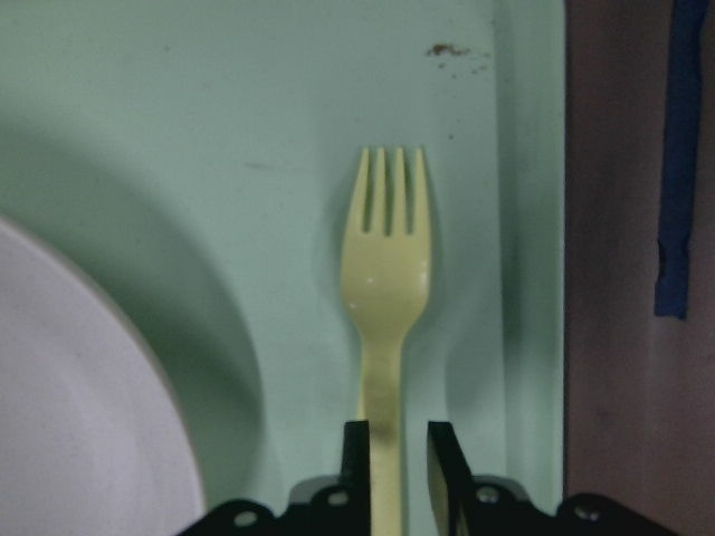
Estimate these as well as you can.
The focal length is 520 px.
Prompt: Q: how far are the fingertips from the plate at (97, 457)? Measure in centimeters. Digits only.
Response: 9.8

